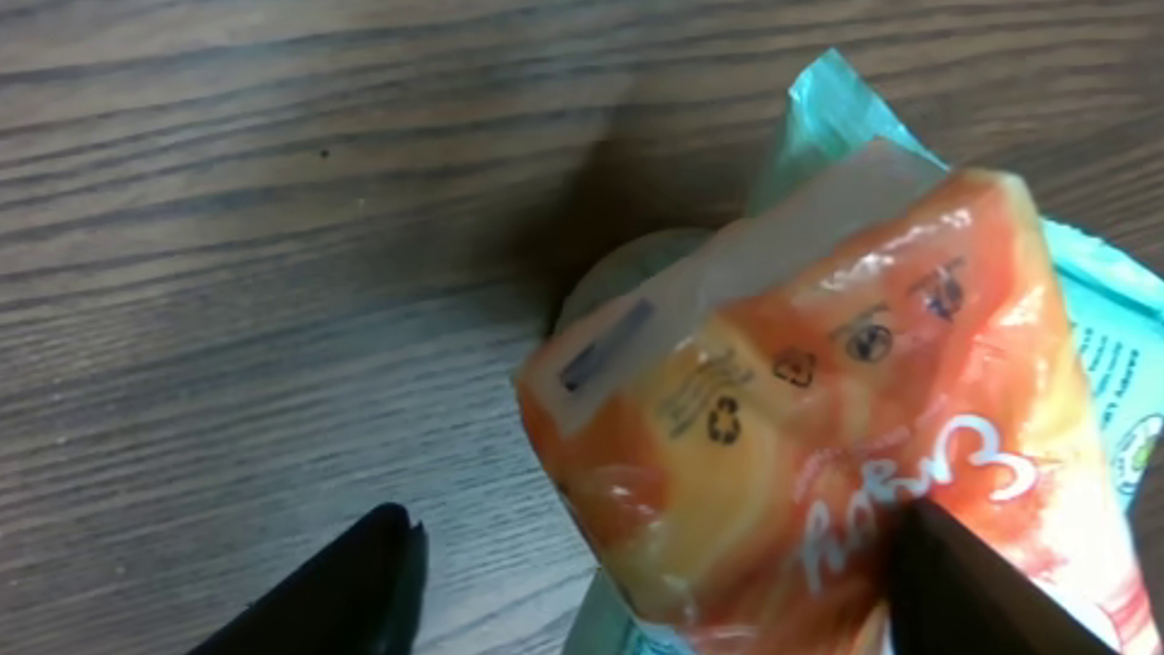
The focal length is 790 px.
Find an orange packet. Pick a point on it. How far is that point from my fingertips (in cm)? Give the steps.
Where the fingertips would meet: pixel (635, 547), depth ≈ 9.5 cm
Orange packet: pixel (830, 374), depth ≈ 7.9 cm
Forward = object depth − fingertip depth = 7.9 − 9.5 = -1.6 cm
Right of the fingertips ≈ 2.0 cm
Down from the fingertips ≈ -2.3 cm
Straight-line distance = √(forward² + right² + down²) = √((-1.6)² + 2.0² + (-2.3)²) = 3.4 cm
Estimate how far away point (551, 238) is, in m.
0.196
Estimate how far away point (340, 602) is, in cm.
7.1
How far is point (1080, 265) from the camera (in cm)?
10.9
